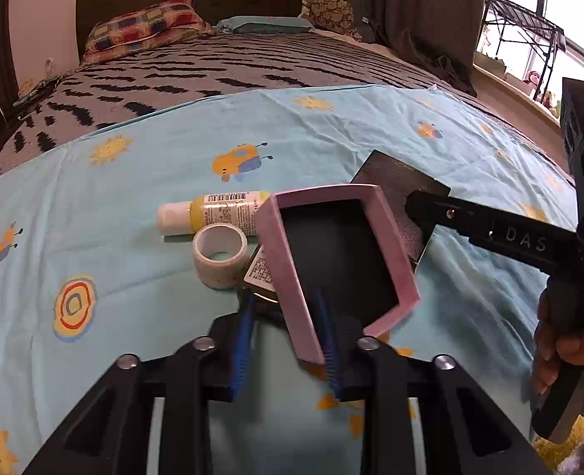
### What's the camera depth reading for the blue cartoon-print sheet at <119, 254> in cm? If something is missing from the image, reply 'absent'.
Its depth is about 15.7 centimeters.

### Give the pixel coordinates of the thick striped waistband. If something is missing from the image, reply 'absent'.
absent

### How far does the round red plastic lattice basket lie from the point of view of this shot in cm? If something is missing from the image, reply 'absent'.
absent

